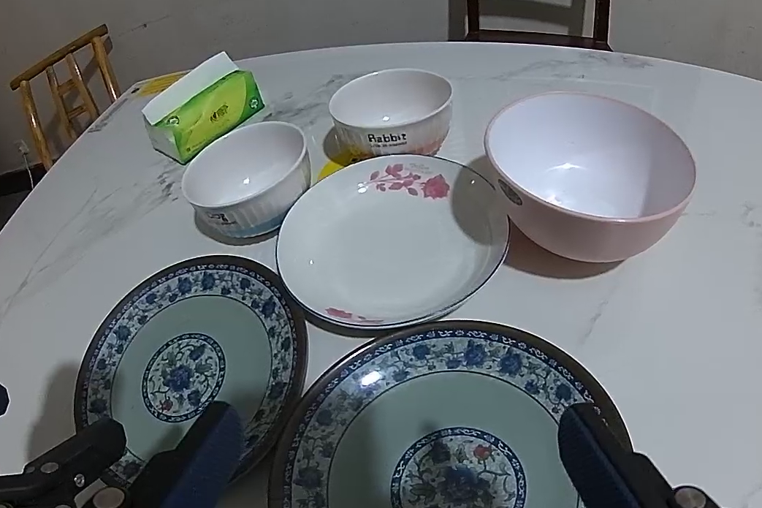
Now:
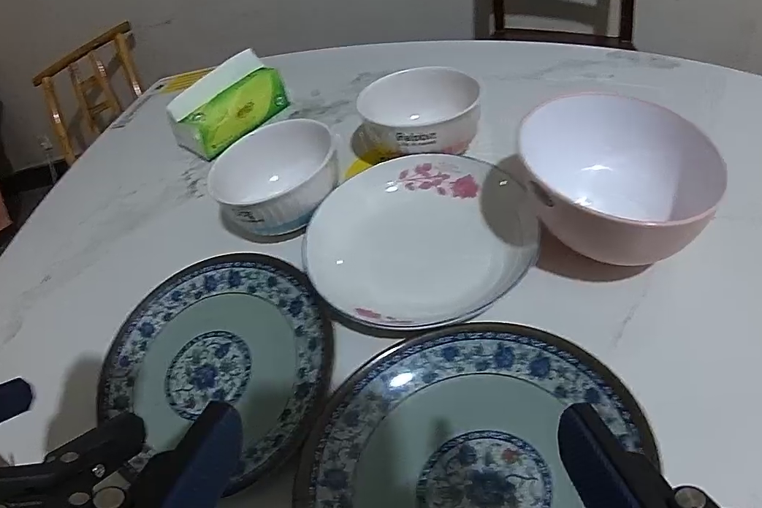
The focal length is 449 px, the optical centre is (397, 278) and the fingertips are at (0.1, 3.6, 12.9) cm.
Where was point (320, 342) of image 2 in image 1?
[292, 342]
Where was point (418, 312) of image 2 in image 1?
[389, 311]
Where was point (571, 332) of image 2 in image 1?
[541, 328]
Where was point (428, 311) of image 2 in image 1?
[399, 310]
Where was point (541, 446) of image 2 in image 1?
[514, 442]
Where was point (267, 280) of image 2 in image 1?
[241, 281]
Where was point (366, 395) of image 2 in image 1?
[338, 394]
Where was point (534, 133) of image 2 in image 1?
[503, 133]
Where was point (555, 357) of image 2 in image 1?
[526, 353]
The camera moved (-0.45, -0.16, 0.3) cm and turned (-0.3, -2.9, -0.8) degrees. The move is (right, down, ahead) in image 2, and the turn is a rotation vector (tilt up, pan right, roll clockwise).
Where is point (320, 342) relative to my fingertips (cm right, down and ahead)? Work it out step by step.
In image 1: (292, 342)
Lens distortion: small
Corrected for the turn = (292, 342) rotated by (0.3, 2.9, 0.8) degrees = (315, 338)
Shift in x = 315 − 320 = -5 px, too small to triangulate
Depth ≈ 28.7 cm
Right of the camera ≈ -5.1 cm
Down from the camera ≈ 4.1 cm
From the fingertips = (right, down, depth) − fingertips = (-5.1, 4.1, 28.7) − (0.1, 3.6, 12.9) = (-5.2, 0.5, 15.8) cm
If I closed now, would that point be between the fingertips? no
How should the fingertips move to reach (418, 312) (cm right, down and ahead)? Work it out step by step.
In image 1: (389, 311)
Lens distortion: small
Corrected for the turn = (389, 311) rotated by (0.3, 2.9, 0.8) degrees = (411, 309)
Shift in x = 411 − 418 = -7 px, too small to triangulate
Depth ≈ 30.3 cm
Right of the camera = (x − centre x) × depth / focal length = (418 − 397) × 30.3 / 449 = 1.4 cm
Down from the camera = (y − centre y) × depth / focal length = (312 − 278) × 30.3 / 449 = 2.3 cm
From the fingertips = (right, down, depth) − fingertips = (1.4, 2.3, 30.3) − (0.1, 3.6, 12.9) = (1.3, -1.3, 17.4) cm
If I closed now, would that point be between the fingertips? no
